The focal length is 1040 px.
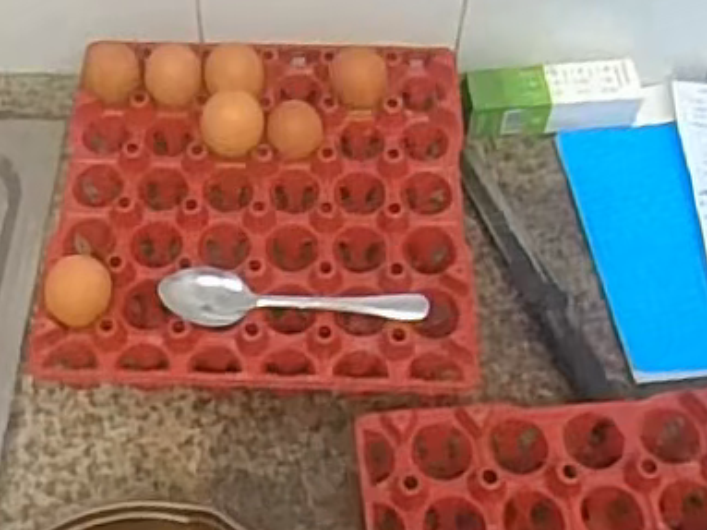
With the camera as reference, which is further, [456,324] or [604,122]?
[604,122]

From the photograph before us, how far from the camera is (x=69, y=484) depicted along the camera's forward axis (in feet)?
2.207

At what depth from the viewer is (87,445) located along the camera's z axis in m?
0.687

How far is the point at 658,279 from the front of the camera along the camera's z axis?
2.526ft

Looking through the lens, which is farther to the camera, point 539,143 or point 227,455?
point 539,143

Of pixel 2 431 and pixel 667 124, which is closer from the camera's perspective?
pixel 2 431

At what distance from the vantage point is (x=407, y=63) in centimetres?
79.5

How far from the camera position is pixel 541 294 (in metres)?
0.750

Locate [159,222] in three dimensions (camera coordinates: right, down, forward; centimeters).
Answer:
(-13.7, -3.0, 72.7)

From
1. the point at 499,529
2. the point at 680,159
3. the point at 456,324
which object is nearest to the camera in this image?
the point at 499,529

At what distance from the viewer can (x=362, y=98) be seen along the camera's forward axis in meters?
0.772

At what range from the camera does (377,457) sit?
677mm

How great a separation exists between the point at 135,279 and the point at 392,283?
0.173m

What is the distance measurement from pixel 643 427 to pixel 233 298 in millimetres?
269

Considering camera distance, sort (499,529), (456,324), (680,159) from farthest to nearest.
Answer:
(680,159), (456,324), (499,529)

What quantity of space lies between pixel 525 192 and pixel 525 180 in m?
0.013

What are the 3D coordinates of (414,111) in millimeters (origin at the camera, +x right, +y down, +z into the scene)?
(45, -115, 783)

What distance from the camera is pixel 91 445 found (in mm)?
687

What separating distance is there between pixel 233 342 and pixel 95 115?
219 millimetres

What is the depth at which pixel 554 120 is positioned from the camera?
0.820 m

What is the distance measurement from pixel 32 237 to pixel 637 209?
1.492 feet

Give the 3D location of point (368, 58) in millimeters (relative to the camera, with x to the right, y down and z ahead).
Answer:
(11, -153, 768)
